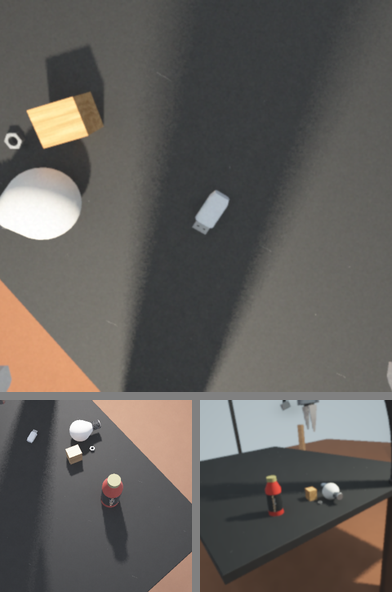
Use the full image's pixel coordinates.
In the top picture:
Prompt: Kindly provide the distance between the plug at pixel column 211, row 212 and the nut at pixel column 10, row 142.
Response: 181 millimetres

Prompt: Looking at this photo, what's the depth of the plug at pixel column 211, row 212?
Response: 335 millimetres

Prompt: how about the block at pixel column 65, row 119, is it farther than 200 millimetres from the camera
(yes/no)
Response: yes

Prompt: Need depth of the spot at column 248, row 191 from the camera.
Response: 336 millimetres

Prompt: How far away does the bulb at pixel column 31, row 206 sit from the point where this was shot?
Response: 293 millimetres

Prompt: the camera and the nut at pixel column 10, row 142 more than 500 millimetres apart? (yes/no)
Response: no

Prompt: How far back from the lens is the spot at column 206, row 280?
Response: 372 millimetres

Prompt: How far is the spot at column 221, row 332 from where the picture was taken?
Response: 394 millimetres

